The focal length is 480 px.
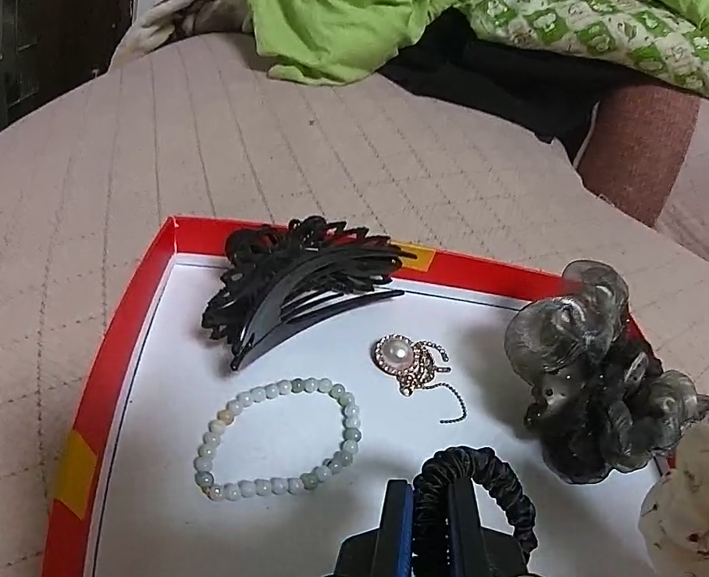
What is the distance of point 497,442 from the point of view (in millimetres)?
193

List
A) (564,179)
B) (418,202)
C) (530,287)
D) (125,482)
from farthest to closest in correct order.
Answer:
(564,179)
(418,202)
(530,287)
(125,482)

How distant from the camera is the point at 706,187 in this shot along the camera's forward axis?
0.448 metres

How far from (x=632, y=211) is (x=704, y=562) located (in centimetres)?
48.4

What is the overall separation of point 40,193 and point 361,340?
0.250 metres

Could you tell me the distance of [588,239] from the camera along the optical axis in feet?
1.262

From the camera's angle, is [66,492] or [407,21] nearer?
[66,492]

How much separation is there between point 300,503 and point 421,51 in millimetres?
508

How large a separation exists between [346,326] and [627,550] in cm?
16.7

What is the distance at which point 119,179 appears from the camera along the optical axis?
0.992 feet

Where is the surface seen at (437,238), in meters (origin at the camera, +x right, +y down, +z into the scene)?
(0.055, -0.034, 0.320)

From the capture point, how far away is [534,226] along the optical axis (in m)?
0.370

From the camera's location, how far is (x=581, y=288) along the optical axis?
8.39 inches

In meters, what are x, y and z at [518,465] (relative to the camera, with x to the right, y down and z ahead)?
(0.069, 0.075, 0.186)

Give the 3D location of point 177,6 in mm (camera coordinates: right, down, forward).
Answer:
(-242, -374, 522)

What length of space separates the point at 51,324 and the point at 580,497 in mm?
261

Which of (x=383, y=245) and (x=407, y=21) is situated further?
(x=407, y=21)

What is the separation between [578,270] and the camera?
216mm

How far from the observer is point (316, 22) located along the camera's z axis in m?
0.437

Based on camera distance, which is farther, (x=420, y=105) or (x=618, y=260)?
(x=420, y=105)

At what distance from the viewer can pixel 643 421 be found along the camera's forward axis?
16.5 cm

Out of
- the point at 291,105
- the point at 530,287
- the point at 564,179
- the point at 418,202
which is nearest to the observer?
the point at 530,287
